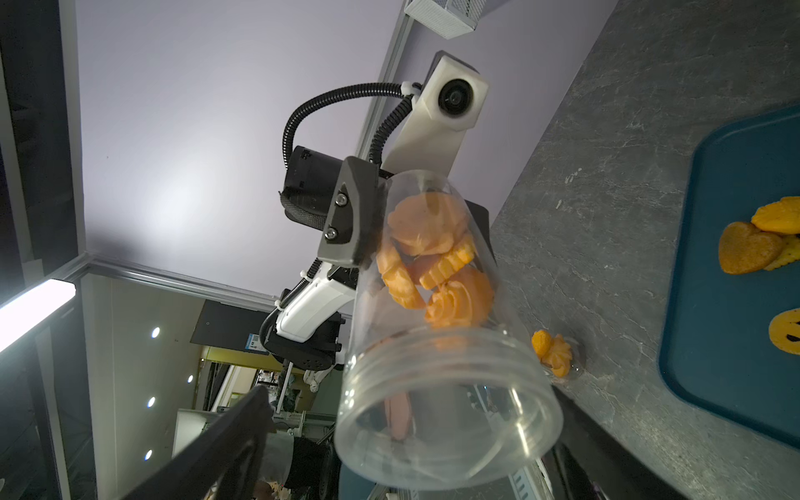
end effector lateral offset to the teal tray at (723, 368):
Right: 329 millimeters
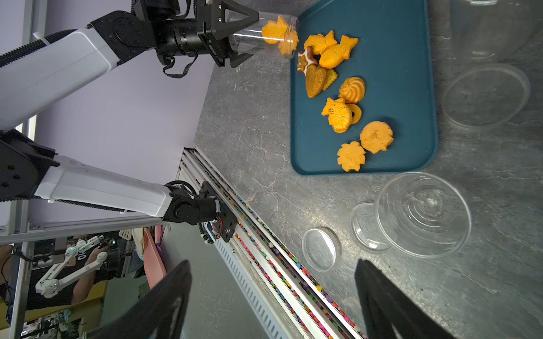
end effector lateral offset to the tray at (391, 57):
Right: 169 millimeters
